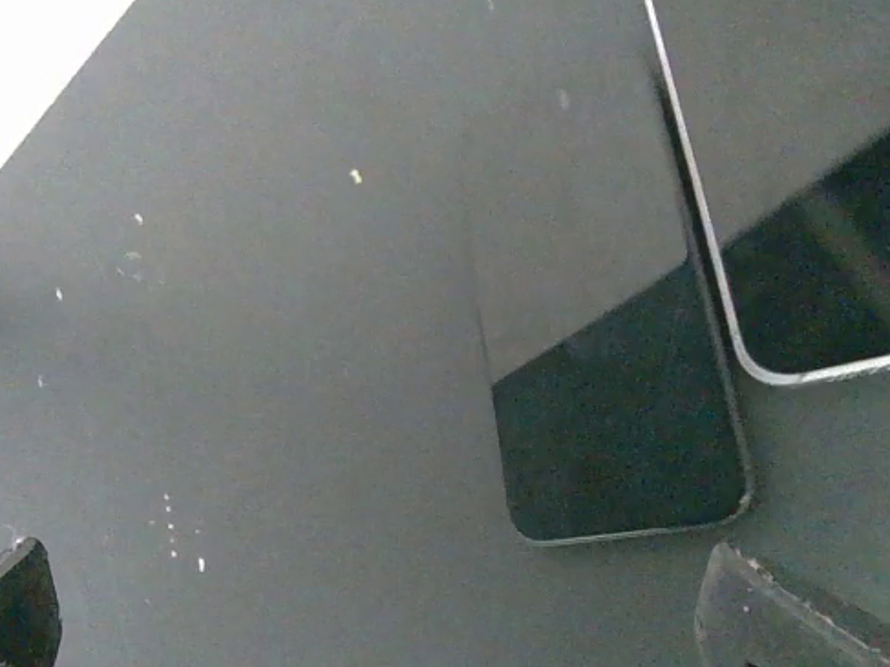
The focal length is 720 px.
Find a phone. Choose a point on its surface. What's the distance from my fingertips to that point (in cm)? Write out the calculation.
Where the fingertips would meet: at (376, 591), depth: about 9.6 cm
Phone: at (620, 439), depth: about 20.4 cm
Ahead = object depth - fingertip depth = 20.4 - 9.6 = 10.8 cm
Right of the fingertips: about 7.0 cm
Down from the fingertips: about -0.6 cm
Total distance = sqrt(ahead^2 + right^2 + down^2) = sqrt(10.8^2 + 7.0^2 + (-0.6)^2) = 12.9 cm
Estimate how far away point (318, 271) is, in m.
0.30
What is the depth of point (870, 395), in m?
0.17
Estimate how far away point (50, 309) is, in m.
0.45
